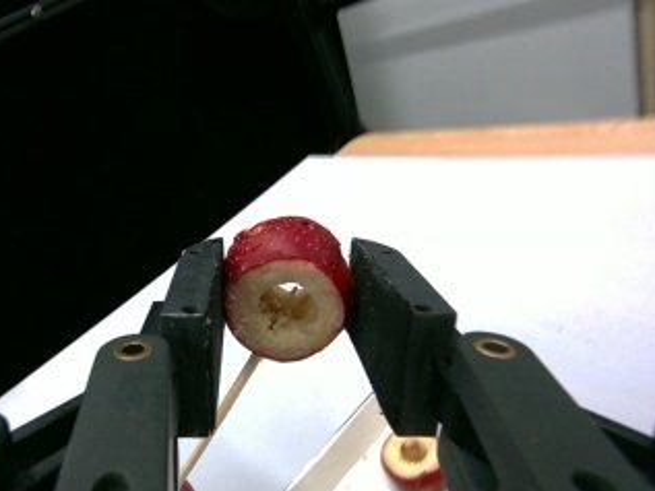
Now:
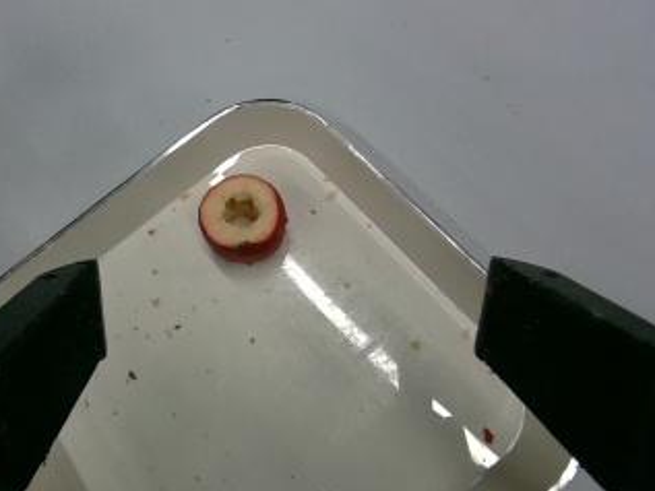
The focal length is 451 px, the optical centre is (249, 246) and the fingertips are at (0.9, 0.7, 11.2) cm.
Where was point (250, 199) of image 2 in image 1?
[416, 444]
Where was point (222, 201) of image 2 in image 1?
[396, 447]
